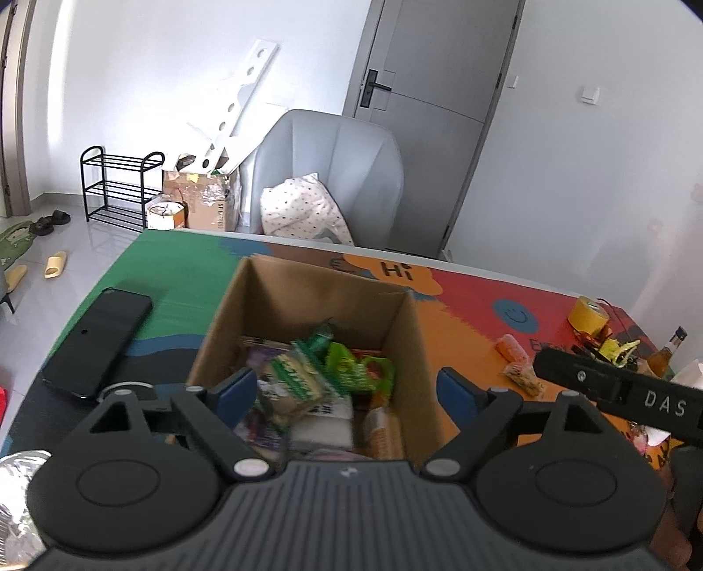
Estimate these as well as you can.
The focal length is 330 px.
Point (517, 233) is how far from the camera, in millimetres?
1410mm
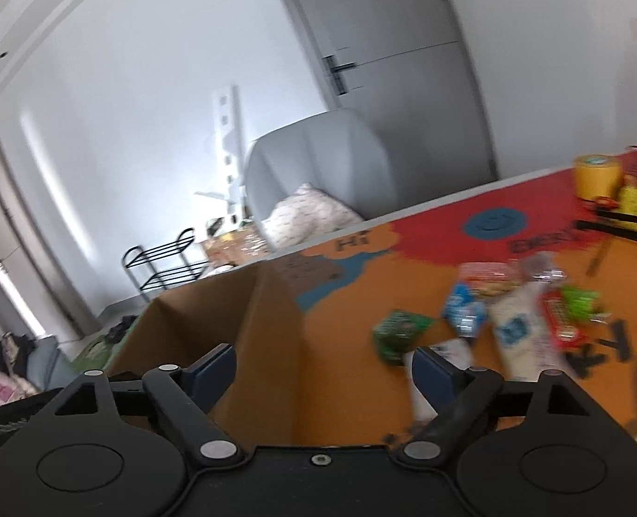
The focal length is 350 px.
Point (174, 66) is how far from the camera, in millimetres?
1752mm
